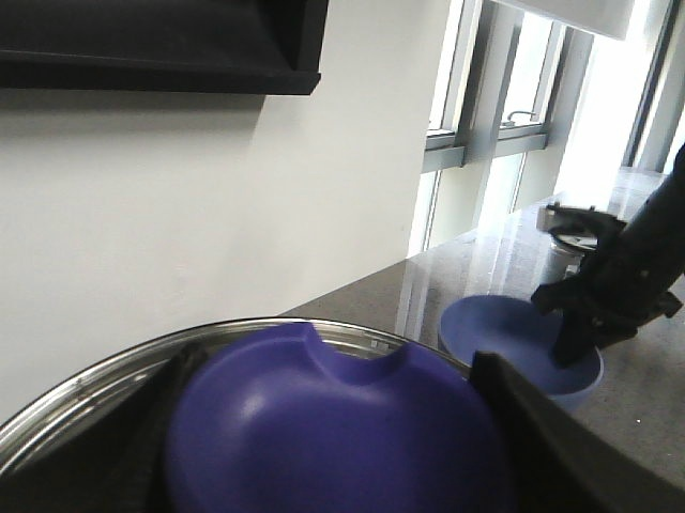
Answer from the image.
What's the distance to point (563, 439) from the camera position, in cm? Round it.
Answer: 7 cm.
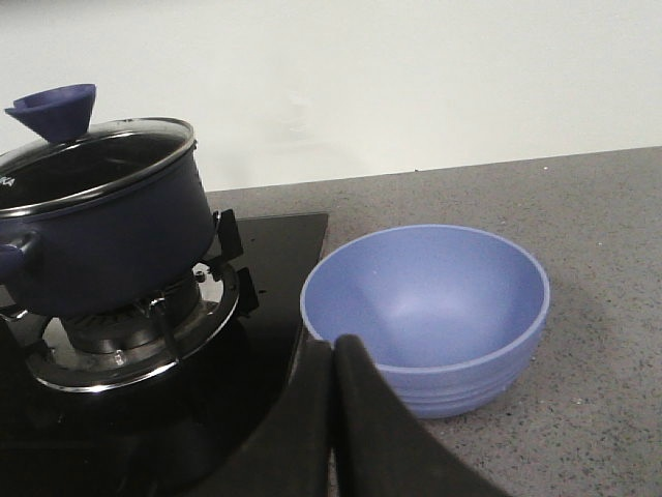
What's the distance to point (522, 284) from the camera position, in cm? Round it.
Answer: 33 cm.
